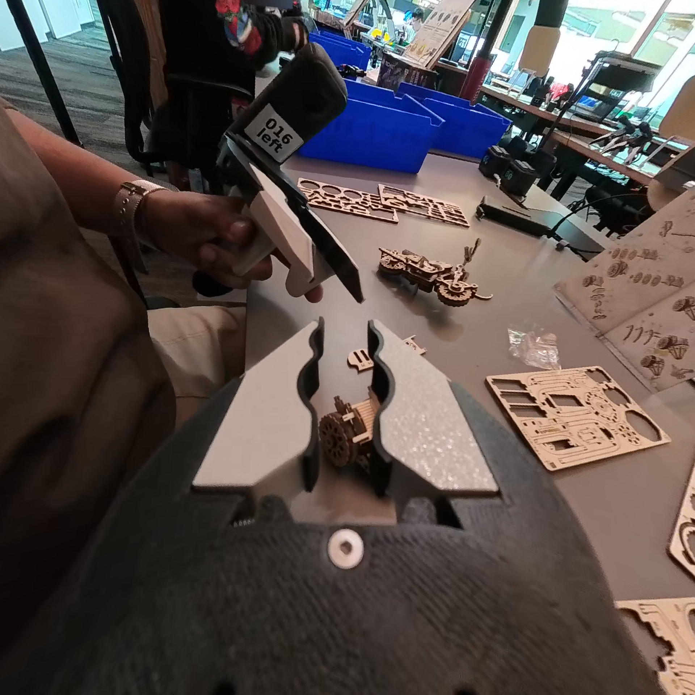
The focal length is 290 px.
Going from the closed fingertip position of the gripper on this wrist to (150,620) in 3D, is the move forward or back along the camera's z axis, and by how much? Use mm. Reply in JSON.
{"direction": "back", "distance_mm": 111}

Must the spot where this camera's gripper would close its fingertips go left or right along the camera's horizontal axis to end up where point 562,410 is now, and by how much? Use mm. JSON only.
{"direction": "right", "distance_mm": 201}

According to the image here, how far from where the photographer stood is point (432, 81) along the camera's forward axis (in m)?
0.904

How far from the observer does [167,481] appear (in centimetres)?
6.4

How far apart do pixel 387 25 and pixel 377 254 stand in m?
5.885

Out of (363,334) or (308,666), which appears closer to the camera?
(308,666)

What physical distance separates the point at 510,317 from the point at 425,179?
440 mm

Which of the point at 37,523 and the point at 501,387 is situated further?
the point at 501,387

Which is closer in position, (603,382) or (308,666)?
(308,666)

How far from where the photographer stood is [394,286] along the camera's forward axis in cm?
35.4

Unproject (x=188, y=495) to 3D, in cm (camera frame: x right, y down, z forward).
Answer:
(-3.4, 3.1, 6.2)

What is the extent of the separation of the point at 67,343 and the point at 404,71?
1.175m

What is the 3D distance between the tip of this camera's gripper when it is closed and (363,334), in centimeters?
13.6

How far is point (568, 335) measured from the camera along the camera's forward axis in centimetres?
36.6

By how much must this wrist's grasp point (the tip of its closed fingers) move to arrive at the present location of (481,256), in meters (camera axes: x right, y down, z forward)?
(0.209, -0.128, 0.304)

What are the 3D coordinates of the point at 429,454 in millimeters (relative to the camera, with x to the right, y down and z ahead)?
(20, 26, 70)

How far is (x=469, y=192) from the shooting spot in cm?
65.1

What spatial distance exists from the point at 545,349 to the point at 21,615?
1.433 feet

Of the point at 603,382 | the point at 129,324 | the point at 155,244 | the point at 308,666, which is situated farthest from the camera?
the point at 603,382

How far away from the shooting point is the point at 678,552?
20.6 centimetres

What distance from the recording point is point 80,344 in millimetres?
176

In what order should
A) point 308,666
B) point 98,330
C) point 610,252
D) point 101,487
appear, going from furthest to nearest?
point 610,252
point 98,330
point 101,487
point 308,666

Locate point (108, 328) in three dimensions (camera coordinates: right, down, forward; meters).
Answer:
(-0.164, -0.013, 0.200)

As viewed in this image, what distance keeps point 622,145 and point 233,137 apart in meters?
2.280

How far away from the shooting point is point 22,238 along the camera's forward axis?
166 mm

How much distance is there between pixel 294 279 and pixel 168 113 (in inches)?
48.28

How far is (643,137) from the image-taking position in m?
1.522
